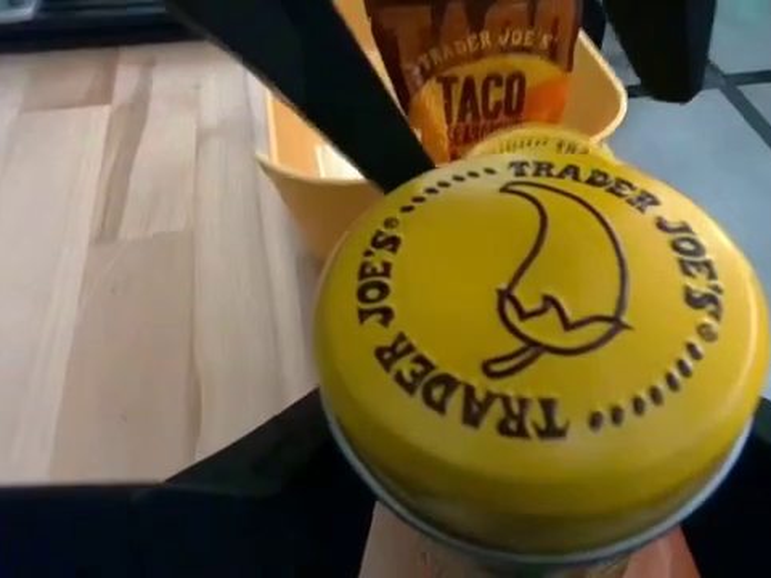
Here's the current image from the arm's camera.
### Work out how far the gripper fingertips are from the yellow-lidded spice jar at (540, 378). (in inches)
2.2 in.

